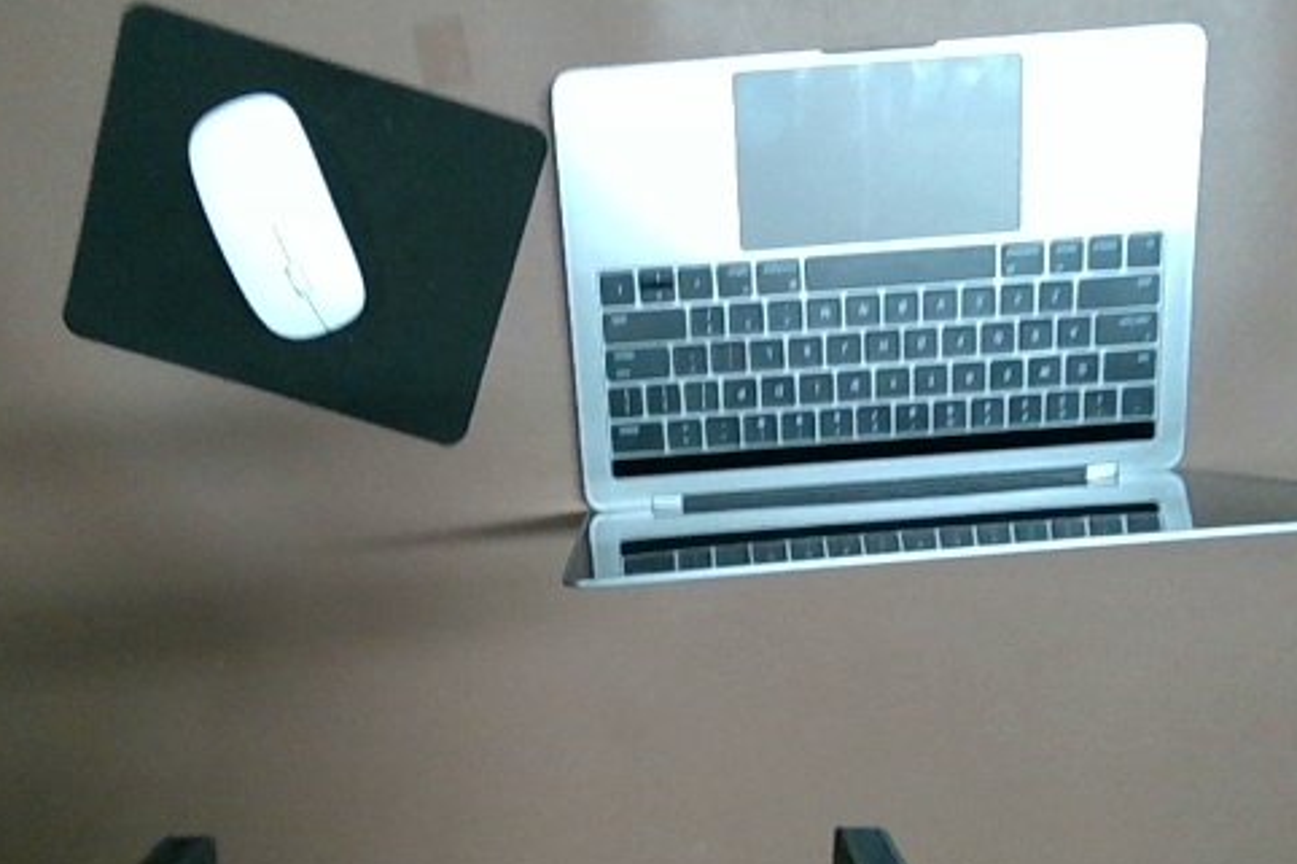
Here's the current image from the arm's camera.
the white mouse at (262, 192) width, estimated ... 5.5 cm
real length of the white mouse at (262, 192) ... 11.2 cm
the laptop at (878, 286) to the white mouse at (262, 192) straight line ... 29.4 cm
